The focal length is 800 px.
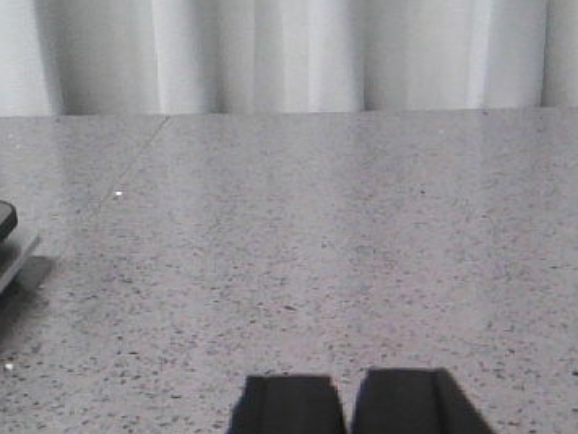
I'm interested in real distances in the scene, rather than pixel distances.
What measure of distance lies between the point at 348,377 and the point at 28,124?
46.8 cm

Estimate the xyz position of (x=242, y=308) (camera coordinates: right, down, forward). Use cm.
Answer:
(-2.1, 4.1, 36.5)

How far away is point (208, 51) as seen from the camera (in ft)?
2.281

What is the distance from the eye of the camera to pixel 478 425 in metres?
0.090

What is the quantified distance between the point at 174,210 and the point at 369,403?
396mm

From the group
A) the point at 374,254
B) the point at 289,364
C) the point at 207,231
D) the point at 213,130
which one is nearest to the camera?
the point at 289,364

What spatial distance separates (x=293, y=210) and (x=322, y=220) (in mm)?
24

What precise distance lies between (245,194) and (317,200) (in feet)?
0.158

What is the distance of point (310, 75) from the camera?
693 mm

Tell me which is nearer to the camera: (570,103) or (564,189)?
(564,189)

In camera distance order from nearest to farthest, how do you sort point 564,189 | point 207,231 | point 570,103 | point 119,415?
point 119,415
point 207,231
point 564,189
point 570,103

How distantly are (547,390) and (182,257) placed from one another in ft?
0.665

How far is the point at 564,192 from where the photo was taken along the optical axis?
0.490 metres

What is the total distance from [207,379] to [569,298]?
0.169 meters

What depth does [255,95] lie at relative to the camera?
71.7 centimetres

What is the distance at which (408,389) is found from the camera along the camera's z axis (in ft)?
0.332

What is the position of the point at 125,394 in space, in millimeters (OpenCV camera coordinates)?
(-61, 67, 305)

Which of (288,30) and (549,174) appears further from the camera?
(288,30)

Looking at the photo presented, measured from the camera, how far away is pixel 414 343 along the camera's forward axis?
0.330m

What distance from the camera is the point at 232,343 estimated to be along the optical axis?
336 mm

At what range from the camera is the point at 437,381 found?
102 mm

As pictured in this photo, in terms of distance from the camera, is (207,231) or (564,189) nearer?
(207,231)

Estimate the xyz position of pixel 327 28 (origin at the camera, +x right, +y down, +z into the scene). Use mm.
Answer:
(32, -159, 675)
